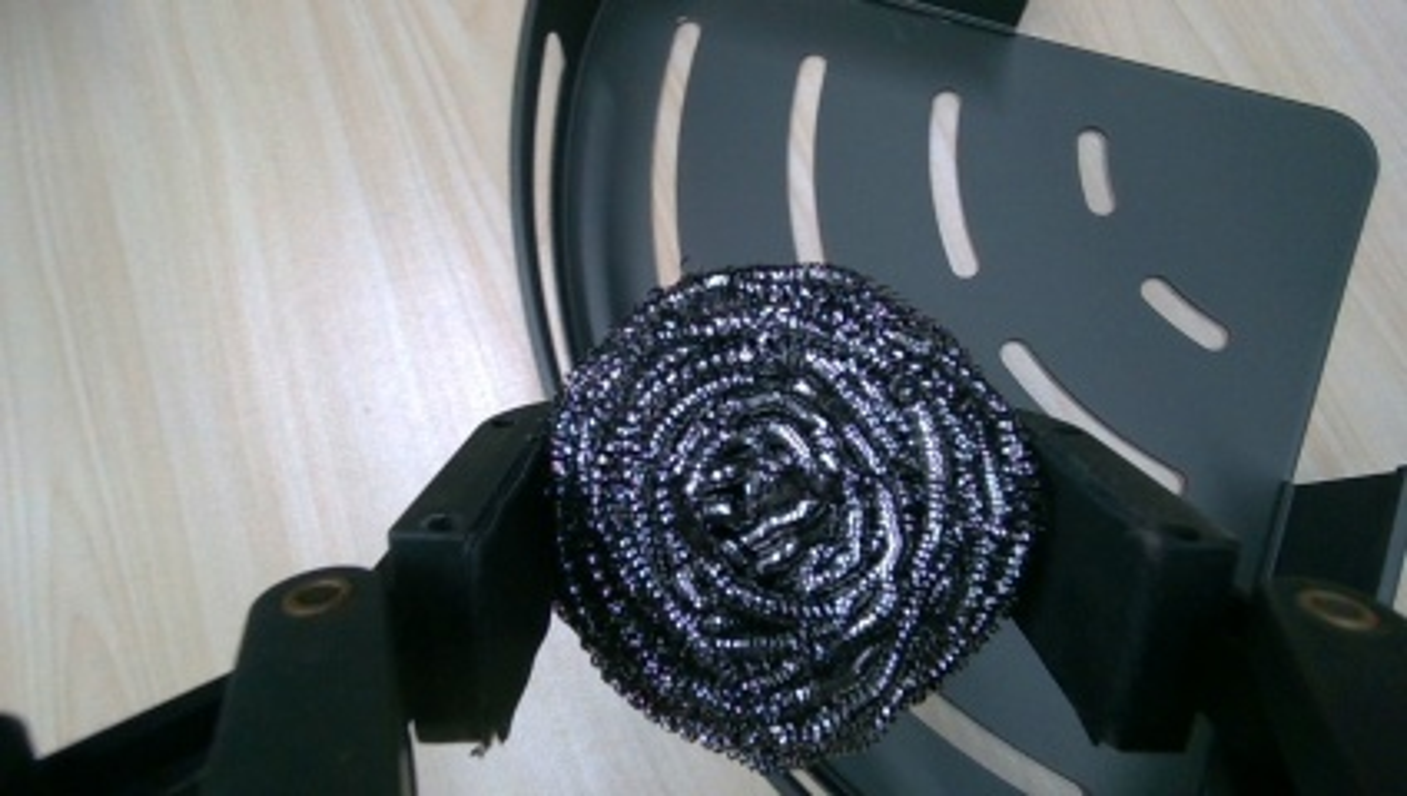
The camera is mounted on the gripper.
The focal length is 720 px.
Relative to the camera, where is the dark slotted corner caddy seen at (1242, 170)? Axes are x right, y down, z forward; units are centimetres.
14.5, -6.1, 19.2
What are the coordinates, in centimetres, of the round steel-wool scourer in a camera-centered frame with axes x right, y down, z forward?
1.0, 0.7, 7.6
